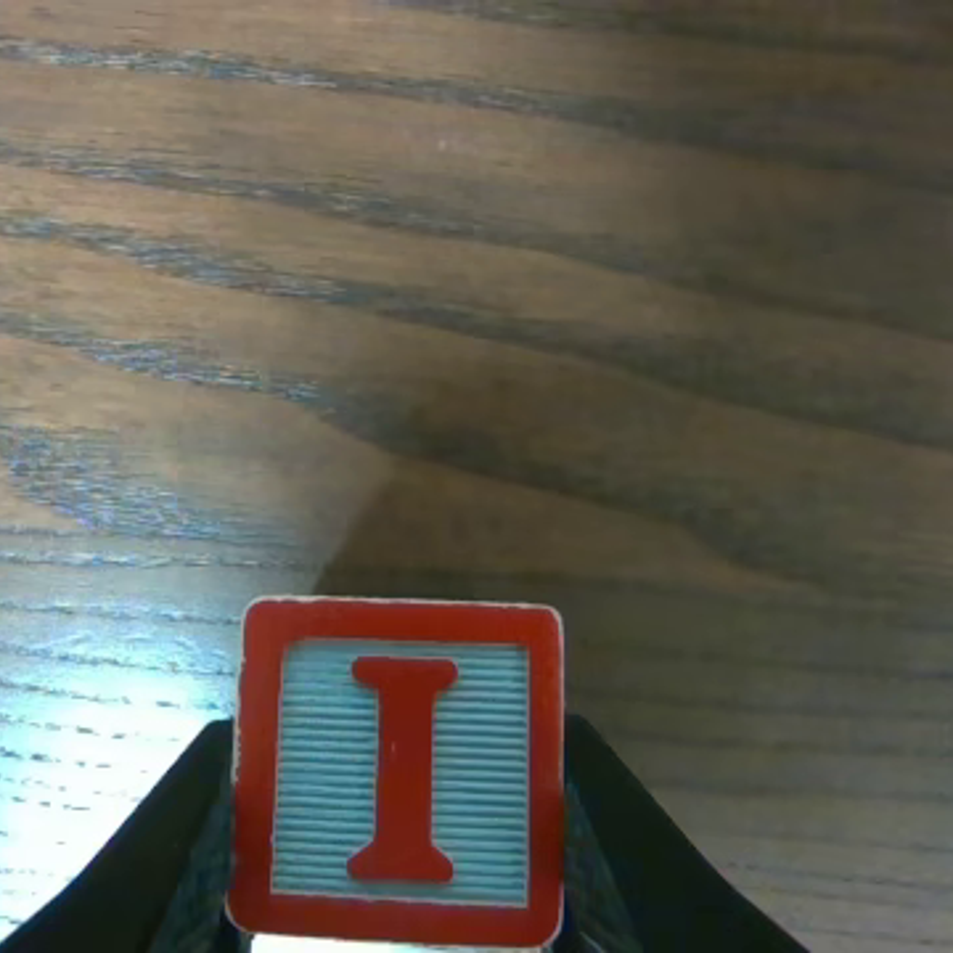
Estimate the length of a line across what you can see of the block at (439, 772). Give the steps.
Real size ≈ 3.0 cm
Endpoints: (235, 766), (561, 777)
Apparent size = √((561 − 235)² + (777 − 766)²) = 326 px
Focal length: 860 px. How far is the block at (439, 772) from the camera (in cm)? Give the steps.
Depth = focal length × real size / apparent size = 860 × 3.0 / 326 = 7.9 cm
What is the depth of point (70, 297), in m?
0.116
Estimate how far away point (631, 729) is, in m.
0.113
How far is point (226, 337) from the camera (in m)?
0.115
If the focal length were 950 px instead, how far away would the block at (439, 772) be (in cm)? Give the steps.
Depth = focal length × real size / apparent size = 950 × 3.0 / 326 = 8.7 cm
